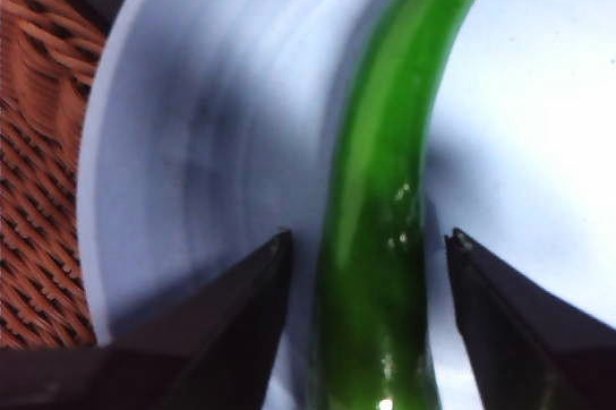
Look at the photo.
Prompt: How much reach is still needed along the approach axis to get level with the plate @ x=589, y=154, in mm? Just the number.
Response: 44

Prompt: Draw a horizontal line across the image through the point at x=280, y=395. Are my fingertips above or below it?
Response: above

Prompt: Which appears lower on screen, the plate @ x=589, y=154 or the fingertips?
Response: the fingertips

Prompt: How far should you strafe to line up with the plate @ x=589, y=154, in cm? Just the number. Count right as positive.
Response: 7.3

